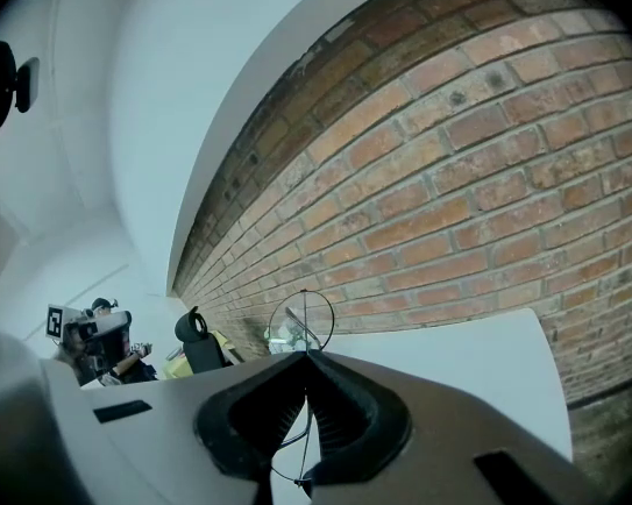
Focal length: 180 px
Query: Judging from the image, how far is point [462, 290] from point [418, 156] in mm?
Result: around 299 mm
Query: Looking from the camera, how much further away is point [299, 274] than point [414, 308] in mm?
Result: around 158 mm
Query: what is distance of point [418, 156] to the camera
In mm, please.
Result: around 280 mm
Query: Which of point [182, 296] and point [200, 180] is at the greater distance from the camera?
Result: point [182, 296]
Query: Looking at this photo, what's the depth of point [454, 286] in mm?
Result: around 337 mm
Query: what is distance of point [462, 290] to the camera
In mm, please.
Result: around 329 mm
Query: Point [182, 296] is how far from point [200, 180] in mm?
Result: around 2104 mm
